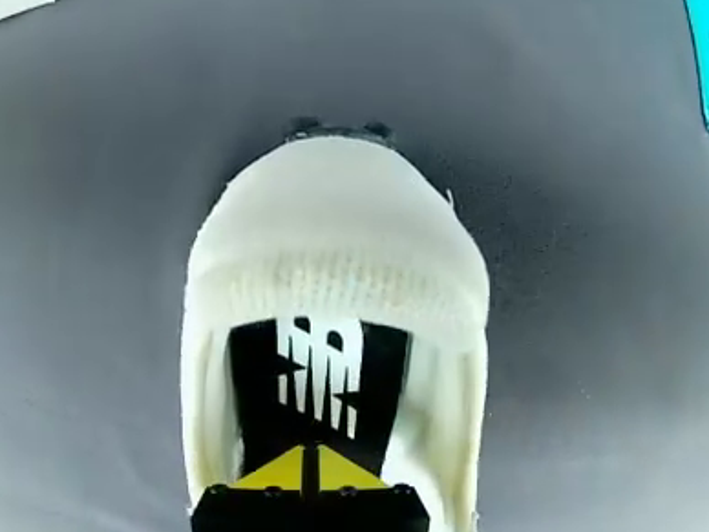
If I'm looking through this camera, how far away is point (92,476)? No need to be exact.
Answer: 16 cm
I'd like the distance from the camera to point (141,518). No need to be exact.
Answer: 17 cm
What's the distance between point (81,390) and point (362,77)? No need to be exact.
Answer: 20 cm
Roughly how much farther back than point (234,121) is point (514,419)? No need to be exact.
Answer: 4 cm
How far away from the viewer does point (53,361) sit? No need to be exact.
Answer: 15 cm
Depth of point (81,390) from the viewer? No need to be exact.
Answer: 16 cm
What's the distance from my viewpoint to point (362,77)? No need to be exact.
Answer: 15 cm
